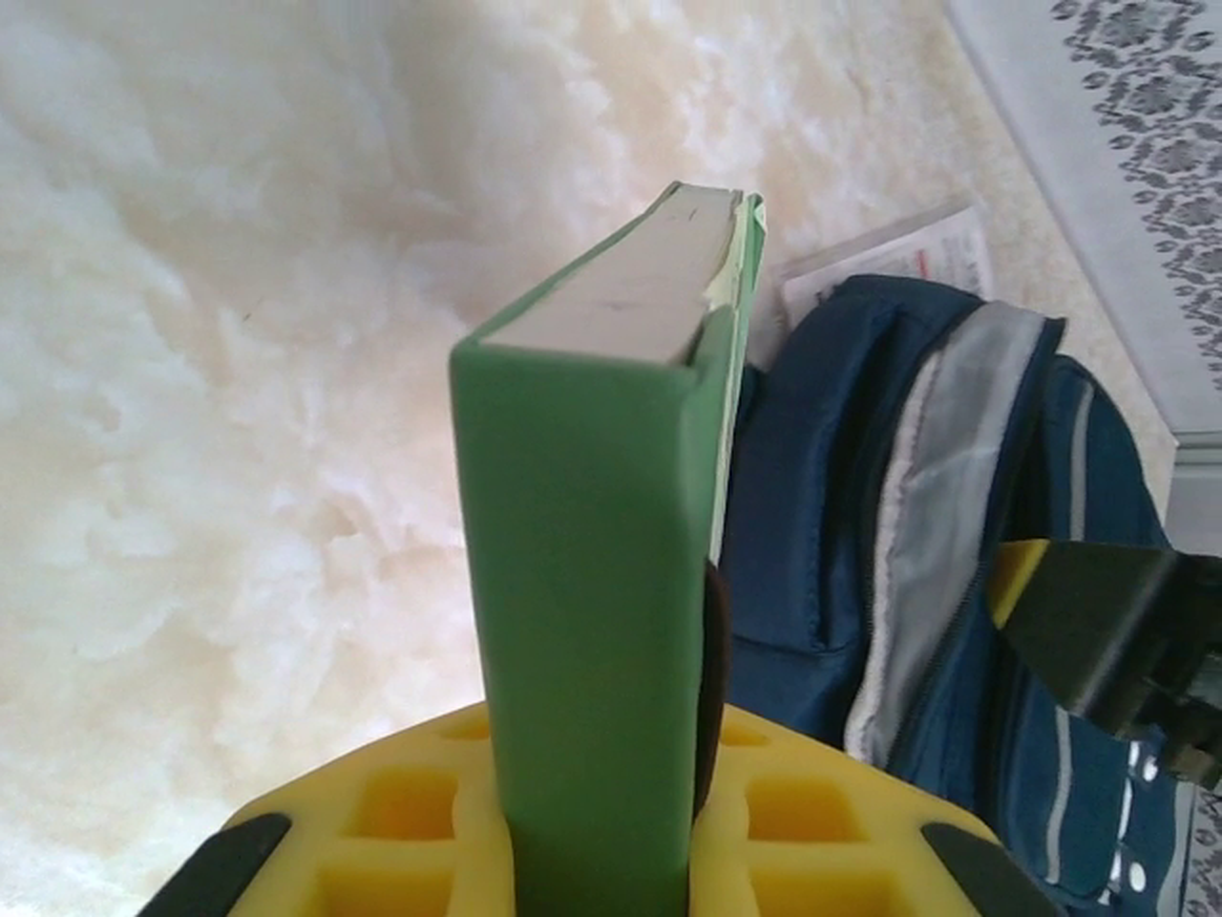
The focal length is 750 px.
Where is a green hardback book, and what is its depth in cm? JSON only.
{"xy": [581, 572], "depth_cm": 5.2}
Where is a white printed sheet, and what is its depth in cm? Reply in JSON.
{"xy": [888, 260], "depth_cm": 40.9}
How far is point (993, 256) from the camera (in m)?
0.500
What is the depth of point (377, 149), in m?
0.233
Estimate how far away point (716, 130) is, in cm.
32.9
